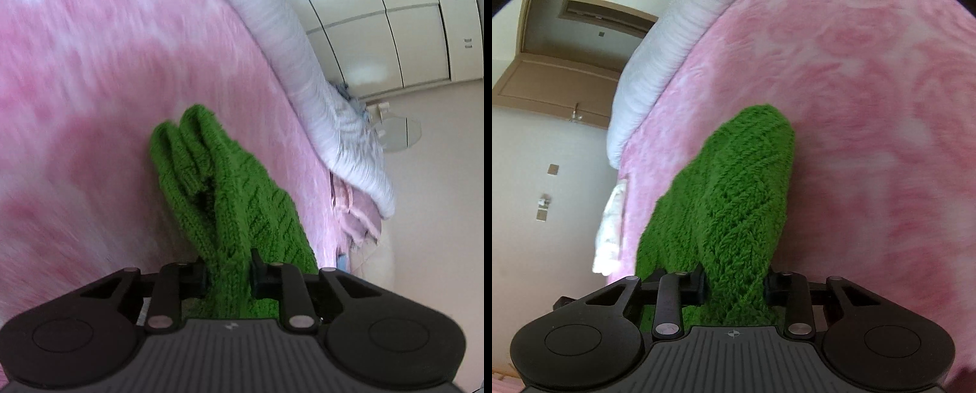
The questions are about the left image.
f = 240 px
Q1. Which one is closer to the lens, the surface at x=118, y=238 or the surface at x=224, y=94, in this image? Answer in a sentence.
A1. The closer one is the surface at x=118, y=238.

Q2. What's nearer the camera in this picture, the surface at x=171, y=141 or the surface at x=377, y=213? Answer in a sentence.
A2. The surface at x=171, y=141 is closest.

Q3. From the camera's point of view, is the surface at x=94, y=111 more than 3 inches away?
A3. Yep

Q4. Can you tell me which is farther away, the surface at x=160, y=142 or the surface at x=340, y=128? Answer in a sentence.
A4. The surface at x=340, y=128 is further.

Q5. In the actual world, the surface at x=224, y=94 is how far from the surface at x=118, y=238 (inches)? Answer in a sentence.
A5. The distance is about 11.0 inches.

